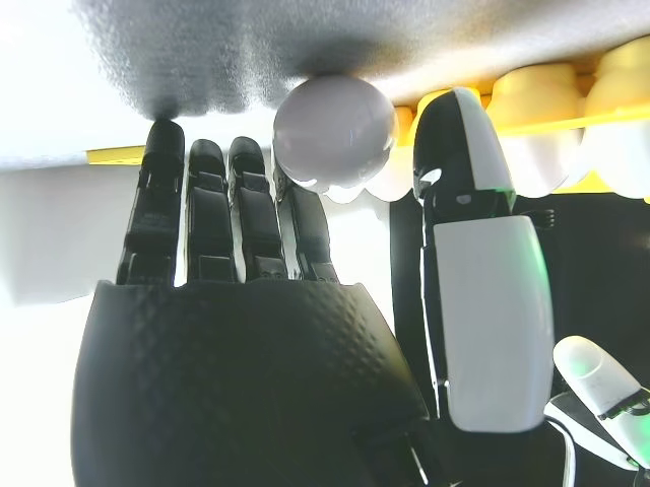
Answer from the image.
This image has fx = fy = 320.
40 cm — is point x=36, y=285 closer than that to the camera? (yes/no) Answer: yes
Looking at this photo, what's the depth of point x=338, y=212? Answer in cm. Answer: ~45.3 cm
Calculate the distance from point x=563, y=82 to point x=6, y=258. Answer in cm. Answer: ~41.9 cm
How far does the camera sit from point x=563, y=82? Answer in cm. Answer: ~15.0 cm
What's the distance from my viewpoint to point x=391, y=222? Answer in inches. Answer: ~19.6 in
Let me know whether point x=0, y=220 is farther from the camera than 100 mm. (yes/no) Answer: yes
